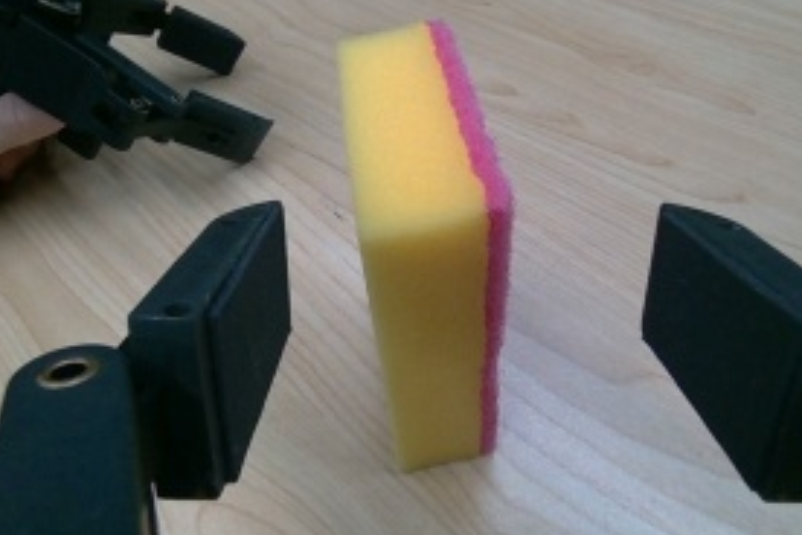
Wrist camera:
wondering how long the sponge is
Use m. The maximum extent of the sponge is roughly 0.121 metres.
width of the sponge, in m? A gripper closing on the sponge needs an opening of about 0.027 metres.
In this picture, how far from the camera is the sponge, in m? The sponge sits 0.114 metres from the camera.
